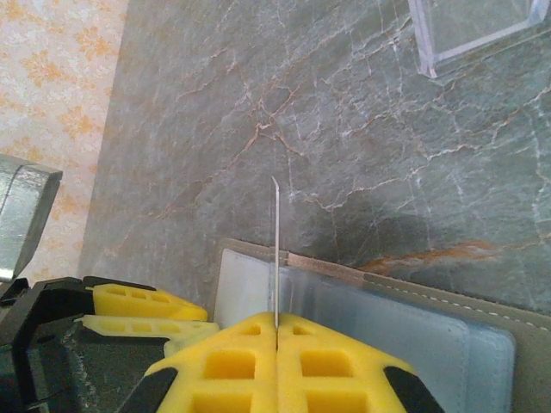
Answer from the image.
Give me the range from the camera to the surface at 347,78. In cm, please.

15 centimeters.

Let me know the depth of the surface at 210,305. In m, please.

0.20 meters.

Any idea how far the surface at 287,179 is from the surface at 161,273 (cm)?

16 centimeters.

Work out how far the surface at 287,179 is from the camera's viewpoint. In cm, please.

17 centimeters.

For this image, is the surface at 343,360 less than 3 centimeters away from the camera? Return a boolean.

False

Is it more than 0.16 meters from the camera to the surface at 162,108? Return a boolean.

True

